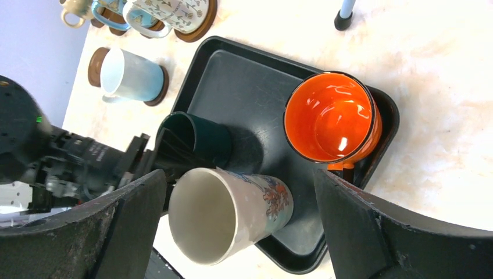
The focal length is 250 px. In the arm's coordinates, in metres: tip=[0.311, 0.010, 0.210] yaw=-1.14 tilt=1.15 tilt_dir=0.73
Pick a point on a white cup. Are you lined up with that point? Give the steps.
White cup: pixel (252, 212)
Where the gripper would land if lowered vertically: (330, 182)
Gap right in the image ≈ -0.045 m
Gap up in the image ≈ -0.030 m
Image right, in the arm's axes = (cos(yaw), sin(yaw)) = (cos(-1.14), sin(-1.14)) = (0.418, -0.909)
Image up, in the arm's axes = (-sin(yaw), cos(yaw)) = (0.909, 0.418)
Move = gap right × image right + gap up × image up = -0.045 × (0.418, -0.909) + (-0.030) × (0.909, 0.418) = (-0.046, 0.028) m
New position = tip + move = (0.311, 0.010) + (-0.046, 0.028) = (0.265, 0.038) m
Distance to move = √((-0.046)² + 0.028²) = 0.054 m
Lined up (within 0.02 m)? 0.054 ≥ 0.02, so no
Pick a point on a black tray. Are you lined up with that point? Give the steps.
Black tray: pixel (242, 81)
Where the gripper would land if lowered vertically: (330, 182)
Gap right in the image ≈ -0.131 m
Gap up in the image ≈ 0.164 m
Image right, in the arm's axes = (cos(yaw), sin(yaw)) = (cos(-1.14), sin(-1.14)) = (0.418, -0.909)
Image up, in the arm's axes = (-sin(yaw), cos(yaw)) = (0.909, 0.418)
Move = gap right × image right + gap up × image up = -0.131 × (0.418, -0.909) + 0.164 × (0.909, 0.418) = (0.094, 0.188) m
New position = tip + move = (0.311, 0.010) + (0.094, 0.188) = (0.405, 0.198) m
Distance to move = √(0.094² + 0.188²) = 0.210 m
Lined up (within 0.02 m)? 0.210 ≥ 0.02, so no
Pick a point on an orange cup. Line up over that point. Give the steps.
Orange cup: pixel (332, 118)
Where the gripper would land if lowered vertically: (330, 182)
Gap right in the image ≈ 0.010 m
Gap up in the image ≈ 0.077 m
Image right, in the arm's axes = (cos(yaw), sin(yaw)) = (cos(-1.14), sin(-1.14)) = (0.418, -0.909)
Image up, in the arm's axes = (-sin(yaw), cos(yaw)) = (0.909, 0.418)
Move = gap right × image right + gap up × image up = 0.010 × (0.418, -0.909) + 0.077 × (0.909, 0.418) = (0.074, 0.023) m
New position = tip + move = (0.311, 0.010) + (0.074, 0.023) = (0.385, 0.033) m
Distance to move = √(0.074² + 0.023²) = 0.077 m
Already lined up (within 0.02 m)? 0.077 ≥ 0.02, so no
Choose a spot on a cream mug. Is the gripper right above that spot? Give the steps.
Cream mug: pixel (182, 14)
Where the gripper would land if lowered vertically: (330, 182)
Gap right in the image ≈ -0.214 m
Gap up in the image ≈ 0.284 m
Image right, in the arm's axes = (cos(yaw), sin(yaw)) = (cos(-1.14), sin(-1.14)) = (0.418, -0.909)
Image up, in the arm's axes = (-sin(yaw), cos(yaw)) = (0.909, 0.418)
Move = gap right × image right + gap up × image up = -0.214 × (0.418, -0.909) + 0.284 × (0.909, 0.418) = (0.169, 0.313) m
New position = tip + move = (0.311, 0.010) + (0.169, 0.313) = (0.480, 0.323) m
Distance to move = √(0.169² + 0.313²) = 0.356 m
Lined up (within 0.02 m)? 0.356 ≥ 0.02, so no
